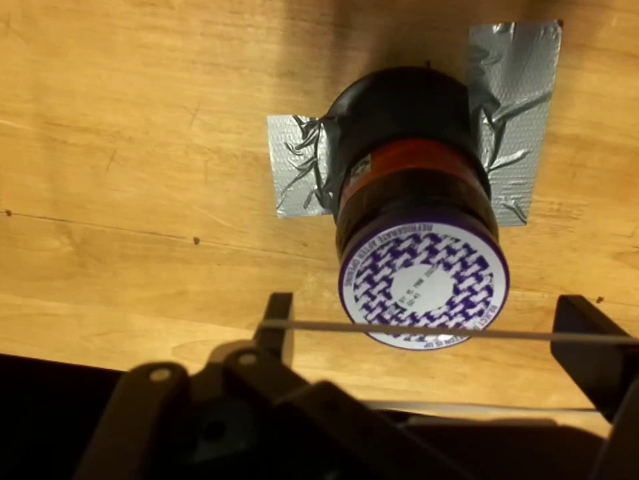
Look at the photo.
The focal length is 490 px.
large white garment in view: false
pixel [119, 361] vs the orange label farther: pixel [119, 361]
